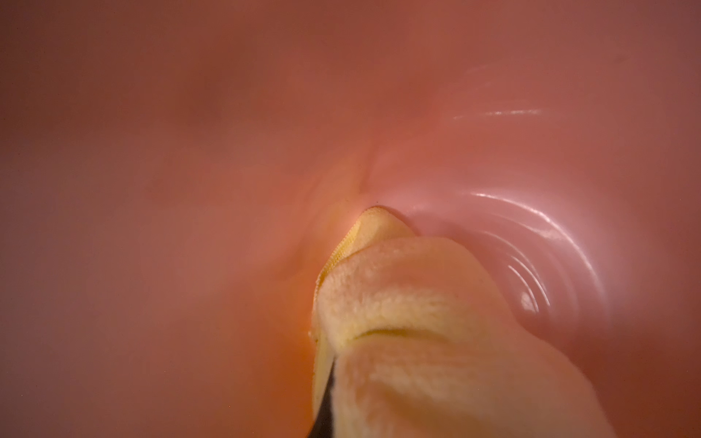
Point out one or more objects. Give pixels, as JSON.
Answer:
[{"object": "pale yellow cloth", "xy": [417, 322]}]

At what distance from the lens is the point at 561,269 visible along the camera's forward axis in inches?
3.75

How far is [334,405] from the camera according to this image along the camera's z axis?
0.206 feet
